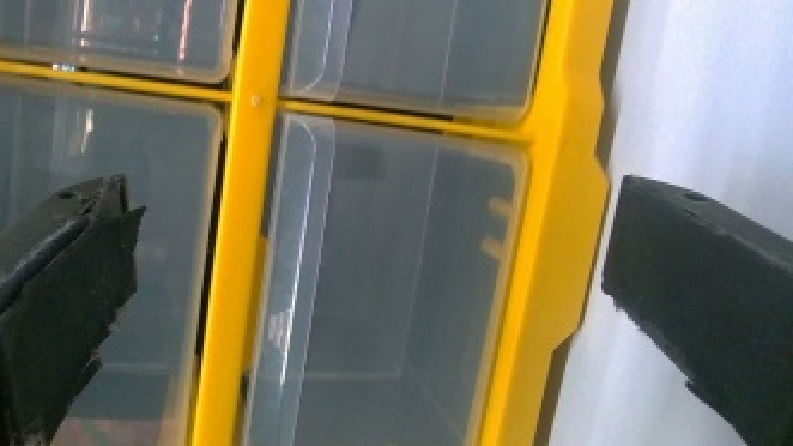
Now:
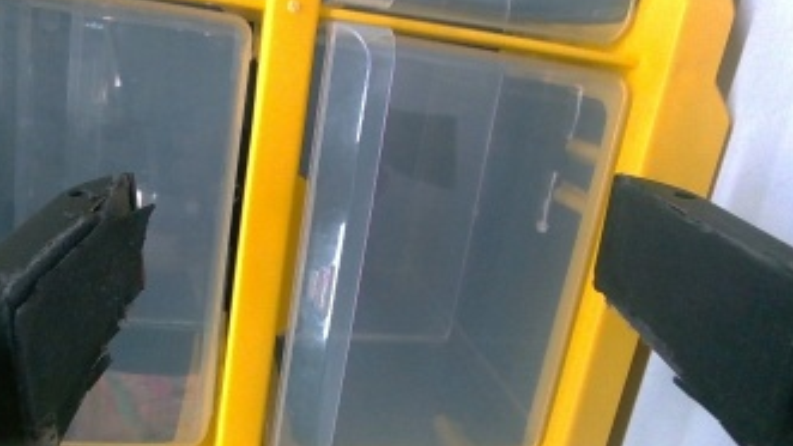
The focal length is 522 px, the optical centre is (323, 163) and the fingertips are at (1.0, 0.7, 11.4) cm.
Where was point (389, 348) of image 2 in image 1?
[347, 386]
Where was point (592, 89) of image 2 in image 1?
[503, 160]
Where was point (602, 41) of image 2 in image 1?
[510, 121]
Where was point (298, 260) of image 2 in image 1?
[260, 307]
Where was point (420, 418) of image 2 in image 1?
out of view
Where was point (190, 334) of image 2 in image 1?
[165, 377]
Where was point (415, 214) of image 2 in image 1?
[369, 263]
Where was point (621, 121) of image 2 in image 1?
[525, 184]
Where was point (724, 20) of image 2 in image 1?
[596, 108]
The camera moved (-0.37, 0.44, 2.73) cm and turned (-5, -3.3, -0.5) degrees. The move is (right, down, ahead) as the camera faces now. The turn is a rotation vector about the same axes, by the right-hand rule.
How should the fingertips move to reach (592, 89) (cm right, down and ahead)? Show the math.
Same point in image 1: (503, 160)
Lens distortion: small
With the camera's turn undone = (503, 160) rotated by (5, 3.3, 0.5) degrees = (538, 115)
Disparity in x = 538 − 592 = -54 px
Pixels from centre = 538 − 323 = 215 px
Depth = (focal length × move right − pixels from centre × move ahead) ÷ disparity = (522 × (-0.37) − 215 × 2.73) ÷ (-54) = (-193.14 − 586.95) ÷ (-54) = -780.09 ÷ (-54) = 14.4 cm
Right of the camera = (x − centre x) × depth ÷ focal length = (592 − 323) × 14.4 ÷ 522 = 7.4 cm
Down from the camera = (y − centre y) × depth ÷ focal length = (89 − 163) × 14.4 ÷ 522 = -2.0 cm
From the fingertips = (right, down, depth) − fingertips = (7.4, -2.0, 14.4) − (1.0, 0.7, 11.4) = (6.4, -2.7, 3.0) cm
Is that point where the fingertips would close? no
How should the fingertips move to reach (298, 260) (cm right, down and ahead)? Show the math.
Same point in image 1: (260, 307)
Lens distortion: small
With the camera's turn undone = (260, 307) rotated by (5, 3.3, 0.5) degrees = (290, 258)
Disparity in x = 290 − 298 = -8 px, too small to triangulate
Estimated depth ≈ 12.8 cm
Right of the camera = (x − centre x) × depth ÷ focal length = (298 − 323) × 12.8 ÷ 522 = -0.6 cm
Down from the camera = (y − centre y) × depth ÷ focal length = (260 − 163) × 12.8 ÷ 522 = 2.4 cm
From the fingertips = (right, down, depth) − fingertips = (-0.6, 2.4, 12.8) − (1.0, 0.7, 11.4) = (-1.6, 1.7, 1.4) cm
Is that point where the fingertips would close? no
